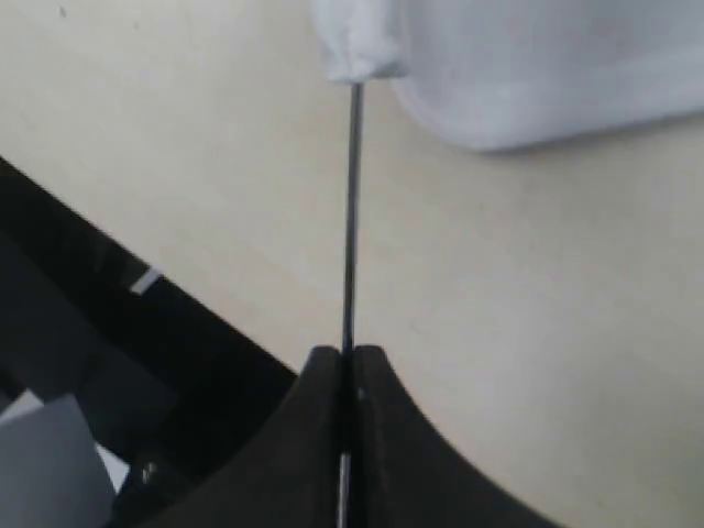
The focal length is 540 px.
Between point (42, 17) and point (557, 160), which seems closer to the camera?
point (557, 160)

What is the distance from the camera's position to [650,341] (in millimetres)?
183

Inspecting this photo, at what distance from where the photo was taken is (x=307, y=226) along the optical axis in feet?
0.730

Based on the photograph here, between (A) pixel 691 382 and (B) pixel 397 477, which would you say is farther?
(A) pixel 691 382

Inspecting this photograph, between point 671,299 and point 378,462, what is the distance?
144mm

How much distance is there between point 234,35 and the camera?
207 millimetres

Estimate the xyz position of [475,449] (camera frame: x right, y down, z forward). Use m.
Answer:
(0.052, 0.086, 0.226)

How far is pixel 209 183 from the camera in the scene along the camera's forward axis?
0.768 feet

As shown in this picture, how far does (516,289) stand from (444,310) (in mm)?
29

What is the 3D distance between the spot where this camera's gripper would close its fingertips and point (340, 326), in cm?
11.2

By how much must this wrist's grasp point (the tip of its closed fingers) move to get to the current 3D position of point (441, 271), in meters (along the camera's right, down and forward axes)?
(0.035, -0.021, 0.085)

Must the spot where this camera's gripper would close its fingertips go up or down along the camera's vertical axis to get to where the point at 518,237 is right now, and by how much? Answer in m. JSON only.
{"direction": "up", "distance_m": 0.034}

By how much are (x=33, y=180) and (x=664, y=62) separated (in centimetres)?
28.0

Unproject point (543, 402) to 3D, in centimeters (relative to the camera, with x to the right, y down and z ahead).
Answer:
(7.3, 6.1, 20.7)

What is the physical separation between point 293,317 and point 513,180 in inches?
4.44

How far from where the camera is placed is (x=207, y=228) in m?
0.243

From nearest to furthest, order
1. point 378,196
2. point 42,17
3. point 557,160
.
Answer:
point 557,160 < point 378,196 < point 42,17

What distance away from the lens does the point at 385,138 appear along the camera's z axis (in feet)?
0.646

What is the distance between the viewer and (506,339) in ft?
0.670

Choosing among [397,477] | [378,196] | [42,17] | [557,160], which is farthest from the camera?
[42,17]

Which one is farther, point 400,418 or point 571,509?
point 571,509

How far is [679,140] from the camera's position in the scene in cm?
16.2

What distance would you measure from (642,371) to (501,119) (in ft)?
0.326

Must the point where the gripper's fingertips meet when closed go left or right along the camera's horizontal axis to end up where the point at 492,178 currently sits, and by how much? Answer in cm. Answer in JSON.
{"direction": "right", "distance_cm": 4.9}

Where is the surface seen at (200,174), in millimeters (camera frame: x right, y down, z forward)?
(-65, -29, 234)

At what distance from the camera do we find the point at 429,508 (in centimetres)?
6.3

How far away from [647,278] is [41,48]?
0.266 metres
